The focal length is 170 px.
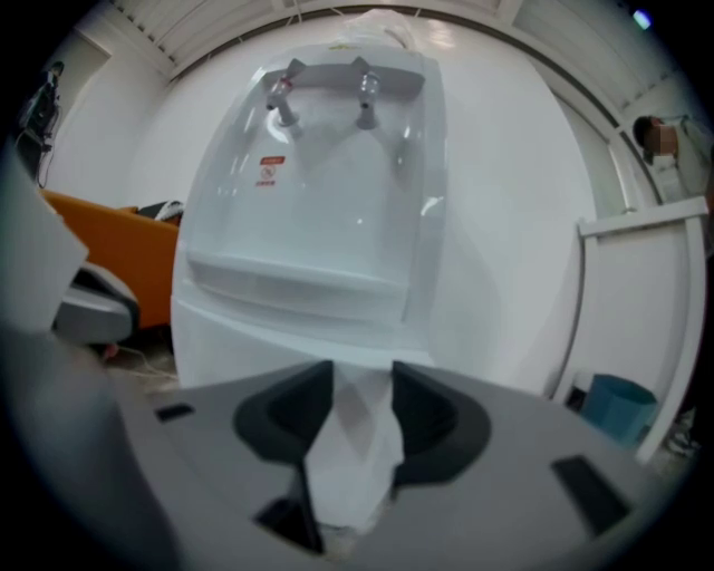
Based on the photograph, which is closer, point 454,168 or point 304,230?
point 304,230

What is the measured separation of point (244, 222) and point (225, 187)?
0.06 m

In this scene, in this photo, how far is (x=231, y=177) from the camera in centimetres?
16.5

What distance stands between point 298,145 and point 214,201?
12.5cm

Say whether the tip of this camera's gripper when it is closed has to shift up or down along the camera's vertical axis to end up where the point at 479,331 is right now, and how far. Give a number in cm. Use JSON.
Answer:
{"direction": "down", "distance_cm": 2.2}

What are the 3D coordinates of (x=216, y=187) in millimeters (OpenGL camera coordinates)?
(-179, 116, -155)

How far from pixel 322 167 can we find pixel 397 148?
0.298 feet

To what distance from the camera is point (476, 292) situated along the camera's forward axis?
21.2 centimetres

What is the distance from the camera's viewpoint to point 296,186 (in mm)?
170

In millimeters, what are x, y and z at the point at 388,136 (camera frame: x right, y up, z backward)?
(34, 177, -167)

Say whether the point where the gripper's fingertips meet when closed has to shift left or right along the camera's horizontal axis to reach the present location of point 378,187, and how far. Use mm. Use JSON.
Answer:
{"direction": "right", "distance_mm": 26}

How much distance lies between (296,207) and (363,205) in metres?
0.07

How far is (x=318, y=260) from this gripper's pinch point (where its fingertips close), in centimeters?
10.5

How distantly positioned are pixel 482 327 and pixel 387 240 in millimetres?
193

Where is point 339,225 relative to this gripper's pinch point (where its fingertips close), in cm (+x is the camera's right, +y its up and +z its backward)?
(-1.5, 11.1, -6.4)

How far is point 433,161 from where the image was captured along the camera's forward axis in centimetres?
16.6

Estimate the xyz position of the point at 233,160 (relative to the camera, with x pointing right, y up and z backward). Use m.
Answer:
(-0.167, 0.159, -0.161)

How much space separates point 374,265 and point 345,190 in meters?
0.09

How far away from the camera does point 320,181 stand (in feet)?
0.56

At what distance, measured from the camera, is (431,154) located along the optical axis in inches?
6.43

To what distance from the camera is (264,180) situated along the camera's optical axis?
0.17 meters

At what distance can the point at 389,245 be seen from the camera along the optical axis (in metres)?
0.17

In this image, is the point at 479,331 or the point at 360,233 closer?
the point at 360,233

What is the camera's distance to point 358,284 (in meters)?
0.17
